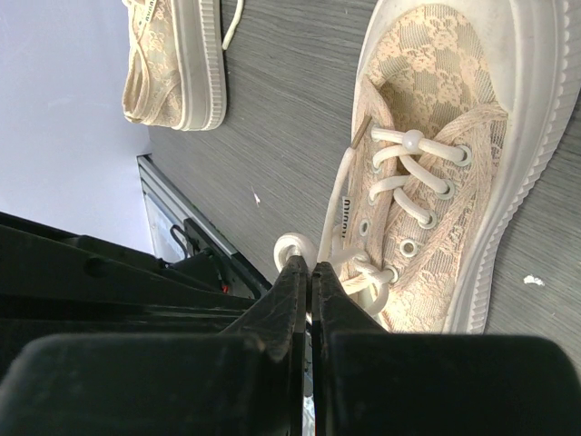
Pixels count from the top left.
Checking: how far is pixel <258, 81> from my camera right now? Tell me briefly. In camera coordinates, pixel <258, 81> has a depth of 35.0 cm.
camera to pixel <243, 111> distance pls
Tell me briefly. The camera sees pixel <243, 111> at a depth of 38.8 cm.
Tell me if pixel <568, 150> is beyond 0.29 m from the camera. No.
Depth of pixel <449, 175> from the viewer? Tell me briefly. Along the camera's viewing axis, pixel <449, 175> is 16.3 cm out.
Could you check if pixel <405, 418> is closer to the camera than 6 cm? Yes.
